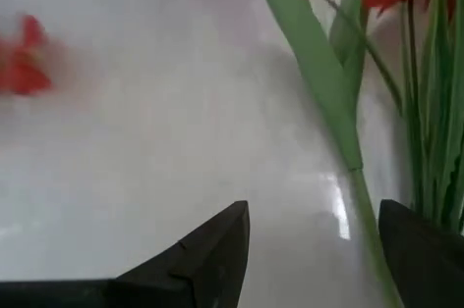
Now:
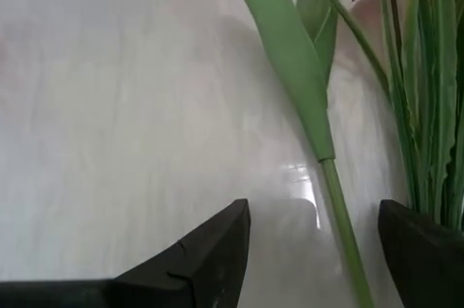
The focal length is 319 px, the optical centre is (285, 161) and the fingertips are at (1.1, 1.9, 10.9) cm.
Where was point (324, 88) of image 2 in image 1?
[354, 107]
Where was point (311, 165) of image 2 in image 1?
[342, 174]
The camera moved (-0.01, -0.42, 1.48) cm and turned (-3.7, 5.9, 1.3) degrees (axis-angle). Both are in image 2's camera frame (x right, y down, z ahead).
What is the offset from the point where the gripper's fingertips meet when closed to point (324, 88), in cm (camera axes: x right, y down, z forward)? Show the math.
Same point in image 1: (354, 107)
Lens distortion: small
Without the rotation = (354, 107) rotated by (3.7, -5.9, -1.3) degrees = (319, 85)
Parallax in x = 319 - 324 = -5 px, too small to triangulate
Depth ≈ 11.3 cm
Right of the camera = (x - centre x) * depth / focal length = (324 - 285) * 11.3 / 319 = 1.4 cm
Down from the camera = (y - centre y) * depth / focal length = (88 - 161) * 11.3 / 319 = -2.6 cm
Offset = (right, down, depth) - fingertips = (1.4, -2.6, 11.3) - (1.1, 1.9, 10.9) = (0.3, -4.5, 0.4) cm
Between the fingers? no
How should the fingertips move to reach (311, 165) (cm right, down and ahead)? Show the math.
Same point in image 1: (342, 174)
Lens distortion: small, but the point shifts too little to triangulate reliably
Depth ≈ 11.3 cm
Right of the camera = (x - centre x) * depth / focal length = (311 - 285) * 11.3 / 319 = 0.9 cm
Down from the camera = (y - centre y) * depth / focal length = (165 - 161) * 11.3 / 319 = 0.1 cm
Offset = (right, down, depth) - fingertips = (0.9, 0.1, 11.3) - (1.1, 1.9, 10.9) = (-0.2, -1.8, 0.4) cm
Between the fingers? maybe
